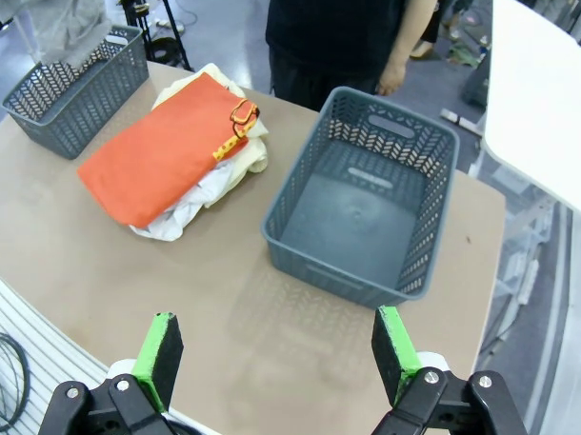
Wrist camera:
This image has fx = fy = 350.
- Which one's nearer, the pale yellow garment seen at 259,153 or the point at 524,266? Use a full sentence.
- In the comparison between the pale yellow garment seen at 259,153 and the point at 524,266, the closer to the camera is the pale yellow garment seen at 259,153.
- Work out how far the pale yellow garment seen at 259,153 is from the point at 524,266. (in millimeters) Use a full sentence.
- The 3D distance between the pale yellow garment seen at 259,153 and the point at 524,266 comes to 1519 millimeters.
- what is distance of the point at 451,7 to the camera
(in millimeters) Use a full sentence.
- The point at 451,7 has a depth from the camera of 2218 millimeters.
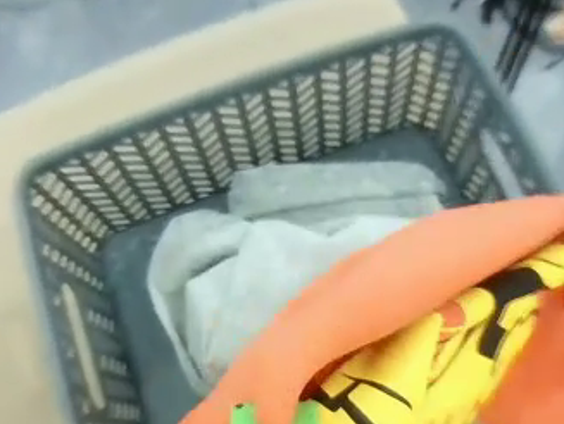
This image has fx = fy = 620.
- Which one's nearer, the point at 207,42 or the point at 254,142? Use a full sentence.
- In the comparison between the point at 207,42 and the point at 254,142, the closer to the camera is the point at 254,142.
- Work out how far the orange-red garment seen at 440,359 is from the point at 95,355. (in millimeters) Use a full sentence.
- The 3D distance between the orange-red garment seen at 440,359 and the point at 95,355 comes to 268 millimeters.
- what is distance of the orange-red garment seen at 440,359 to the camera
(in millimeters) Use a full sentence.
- The orange-red garment seen at 440,359 has a depth from the camera of 174 millimeters.
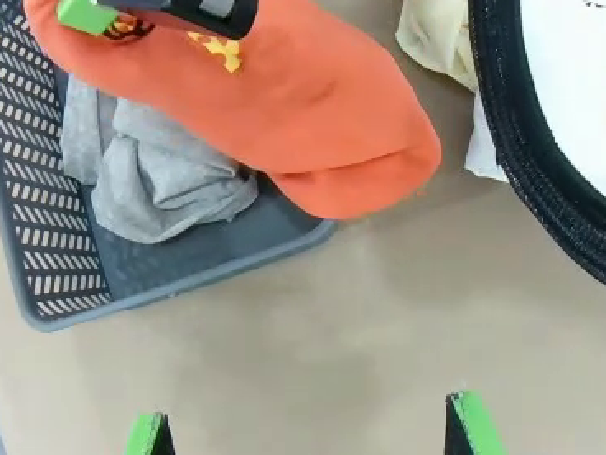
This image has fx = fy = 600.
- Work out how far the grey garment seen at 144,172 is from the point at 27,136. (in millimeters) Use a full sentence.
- The 3D distance between the grey garment seen at 144,172 and the point at 27,136 comes to 106 millimeters.
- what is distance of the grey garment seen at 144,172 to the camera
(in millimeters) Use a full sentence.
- The grey garment seen at 144,172 has a depth from the camera of 435 millimeters.
